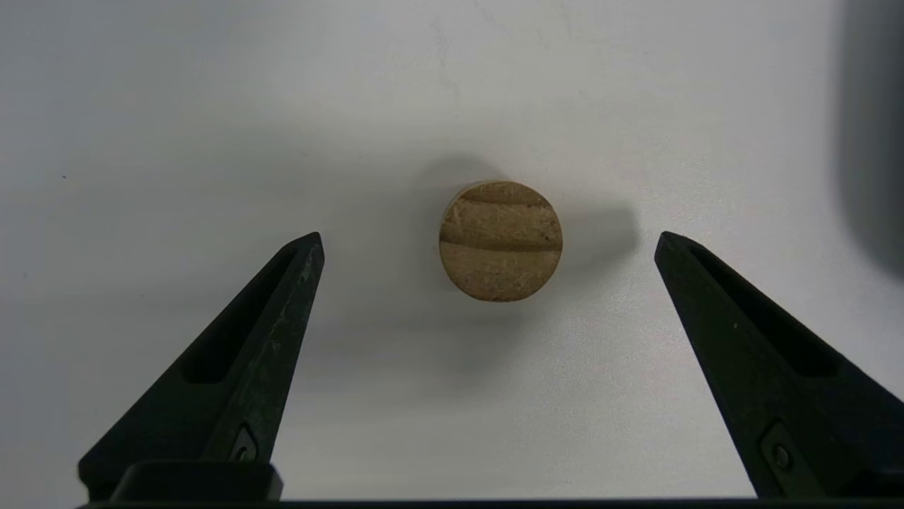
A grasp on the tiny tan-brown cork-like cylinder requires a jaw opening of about 0.032 metres.
